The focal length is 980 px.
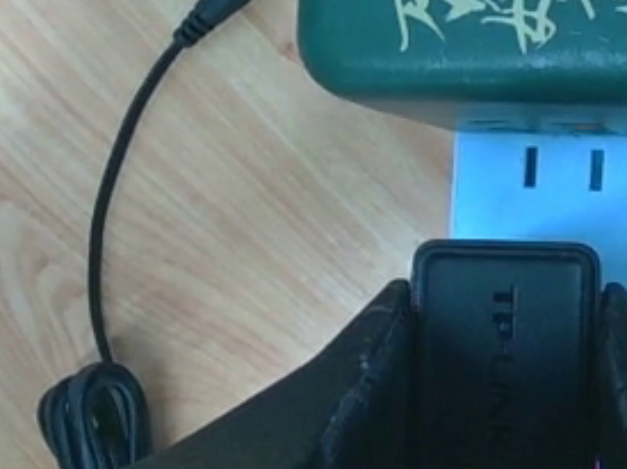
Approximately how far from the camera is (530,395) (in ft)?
0.420

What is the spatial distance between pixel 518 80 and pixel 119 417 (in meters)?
0.146

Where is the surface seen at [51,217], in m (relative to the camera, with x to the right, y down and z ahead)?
(-0.062, -0.005, 0.260)

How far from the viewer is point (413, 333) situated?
0.131m

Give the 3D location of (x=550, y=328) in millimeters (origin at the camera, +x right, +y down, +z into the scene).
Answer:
(31, 13, 128)

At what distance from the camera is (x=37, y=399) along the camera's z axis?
26.1 centimetres

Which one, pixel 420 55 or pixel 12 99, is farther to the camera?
pixel 12 99

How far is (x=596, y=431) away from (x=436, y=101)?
49 millimetres

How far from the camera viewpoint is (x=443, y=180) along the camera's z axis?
0.717 ft

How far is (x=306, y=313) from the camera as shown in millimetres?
232

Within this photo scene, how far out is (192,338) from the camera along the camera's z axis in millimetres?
244

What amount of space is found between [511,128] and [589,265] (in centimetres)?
4.4

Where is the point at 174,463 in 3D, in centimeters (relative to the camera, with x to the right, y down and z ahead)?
(-1.1, 1.9, 8.8)

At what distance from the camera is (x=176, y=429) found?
246 mm

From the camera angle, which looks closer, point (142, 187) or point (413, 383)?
point (413, 383)

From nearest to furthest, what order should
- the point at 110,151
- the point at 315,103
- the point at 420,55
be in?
the point at 420,55
the point at 315,103
the point at 110,151

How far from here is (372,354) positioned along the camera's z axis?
4.48 inches

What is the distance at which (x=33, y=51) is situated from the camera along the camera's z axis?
0.861ft

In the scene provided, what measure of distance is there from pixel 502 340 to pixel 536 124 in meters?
0.043

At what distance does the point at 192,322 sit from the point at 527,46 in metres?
0.140

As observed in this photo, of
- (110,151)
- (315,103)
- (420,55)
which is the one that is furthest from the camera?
(110,151)

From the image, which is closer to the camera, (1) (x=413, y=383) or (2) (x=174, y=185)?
(1) (x=413, y=383)

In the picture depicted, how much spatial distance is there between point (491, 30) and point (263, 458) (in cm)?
6.5
